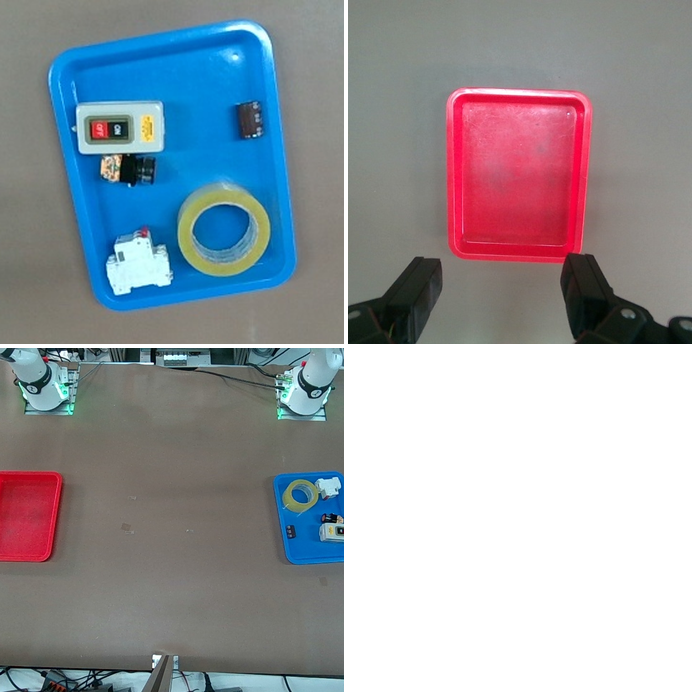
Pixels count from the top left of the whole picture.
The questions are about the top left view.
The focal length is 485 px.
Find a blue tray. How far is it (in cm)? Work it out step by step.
Location: (172, 61)
Edge pixels: (154, 34), (201, 297)
Span in pixels = sqrt((201 - 154)^2 + (297 - 34)^2) = 267 px
Physical span ≈ 33.1 cm
Distance from the camera = focal length * physical span / span in pixels = 485 * 33.1 / 267 = 60.1 cm
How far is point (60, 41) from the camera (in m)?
0.58
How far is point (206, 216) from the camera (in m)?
0.63
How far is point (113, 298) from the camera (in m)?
0.63
